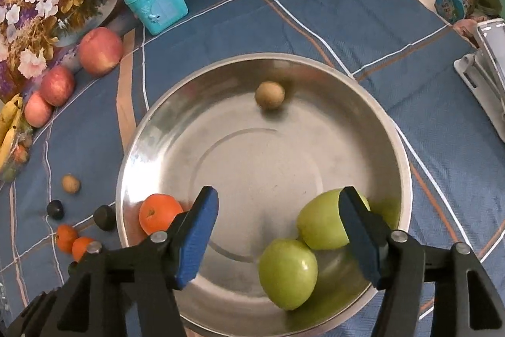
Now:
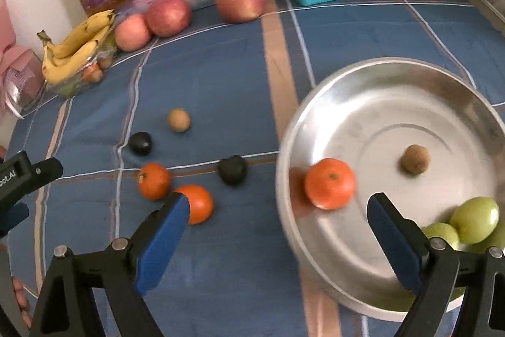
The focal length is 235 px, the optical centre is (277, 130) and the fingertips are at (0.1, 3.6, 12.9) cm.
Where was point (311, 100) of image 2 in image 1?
[132, 142]
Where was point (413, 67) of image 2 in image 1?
[231, 67]
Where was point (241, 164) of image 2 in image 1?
[107, 212]
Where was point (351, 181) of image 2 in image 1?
[175, 210]
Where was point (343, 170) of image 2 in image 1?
[161, 203]
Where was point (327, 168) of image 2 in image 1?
[148, 205]
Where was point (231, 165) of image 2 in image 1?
[99, 215]
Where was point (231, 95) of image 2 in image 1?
[98, 150]
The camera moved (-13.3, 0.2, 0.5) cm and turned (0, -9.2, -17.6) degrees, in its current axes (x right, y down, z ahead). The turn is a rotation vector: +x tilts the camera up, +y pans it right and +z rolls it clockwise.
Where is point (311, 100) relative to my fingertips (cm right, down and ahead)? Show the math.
Same point in image 1: (132, 142)
Lens distortion: too large to triangulate
Depth ≈ 20.8 cm
Right of the camera = (x − centre x) × depth / focal length = (311 − 277) × 20.8 / 235 = 3.0 cm
Down from the camera = (y − centre y) × depth / focal length = (100 − 130) × 20.8 / 235 = -2.7 cm
From the fingertips = (right, down, depth) − fingertips = (3.0, -2.7, 20.8) − (0.1, 3.6, 12.9) = (2.9, -6.3, 7.9) cm
Between the fingers? no
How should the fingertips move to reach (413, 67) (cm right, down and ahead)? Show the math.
Same point in image 1: (231, 67)
Lens distortion: too large to triangulate
Depth ≈ 21.3 cm
Right of the camera ≈ 14.6 cm
Down from the camera ≈ -6.7 cm
From the fingertips = (right, down, depth) − fingertips = (14.6, -6.7, 21.3) − (0.1, 3.6, 12.9) = (14.5, -10.3, 8.4) cm
Between the fingers? no
